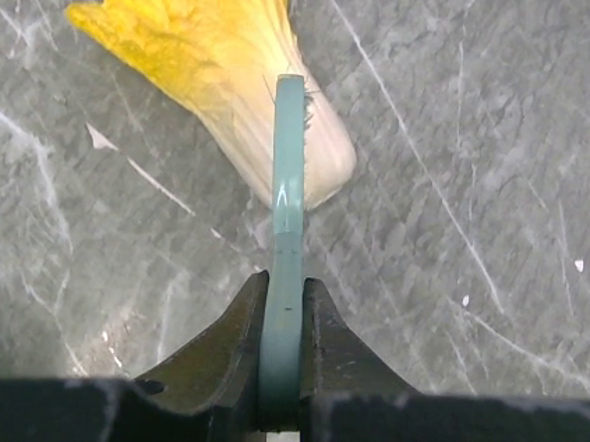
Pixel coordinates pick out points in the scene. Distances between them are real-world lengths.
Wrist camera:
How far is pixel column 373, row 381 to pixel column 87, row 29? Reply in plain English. It's about 35 centimetres.
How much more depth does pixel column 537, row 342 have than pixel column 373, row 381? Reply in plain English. I'd say 34 centimetres.
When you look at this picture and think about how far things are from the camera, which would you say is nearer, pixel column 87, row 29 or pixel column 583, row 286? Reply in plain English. Pixel column 87, row 29, I think.
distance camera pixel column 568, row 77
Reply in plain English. Maybe 47 centimetres.
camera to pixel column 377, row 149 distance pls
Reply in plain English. The camera is 42 centimetres from pixel column 377, row 149.
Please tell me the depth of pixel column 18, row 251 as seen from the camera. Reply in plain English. Its depth is about 37 centimetres.
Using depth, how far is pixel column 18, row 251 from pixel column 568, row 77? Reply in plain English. Approximately 46 centimetres.
